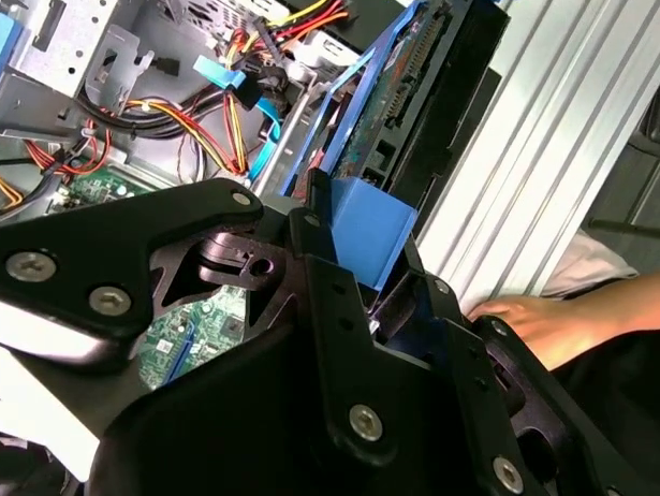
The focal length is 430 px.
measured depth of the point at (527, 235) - 50 centimetres
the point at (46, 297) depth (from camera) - 6 centimetres
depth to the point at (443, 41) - 14 centimetres
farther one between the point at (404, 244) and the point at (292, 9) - the point at (292, 9)
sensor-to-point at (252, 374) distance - 7 centimetres
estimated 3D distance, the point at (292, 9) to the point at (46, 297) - 23 centimetres
